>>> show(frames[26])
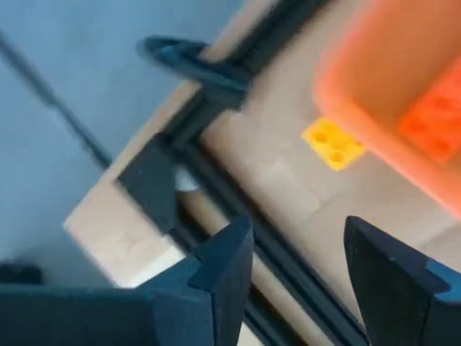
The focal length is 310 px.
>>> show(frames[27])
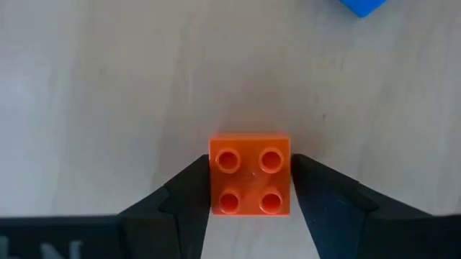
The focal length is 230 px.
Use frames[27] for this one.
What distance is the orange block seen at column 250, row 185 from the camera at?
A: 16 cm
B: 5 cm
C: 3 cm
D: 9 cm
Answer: D: 9 cm
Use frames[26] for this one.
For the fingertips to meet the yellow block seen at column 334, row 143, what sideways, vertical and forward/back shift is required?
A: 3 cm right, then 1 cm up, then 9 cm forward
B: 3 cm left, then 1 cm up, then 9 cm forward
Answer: A: 3 cm right, then 1 cm up, then 9 cm forward
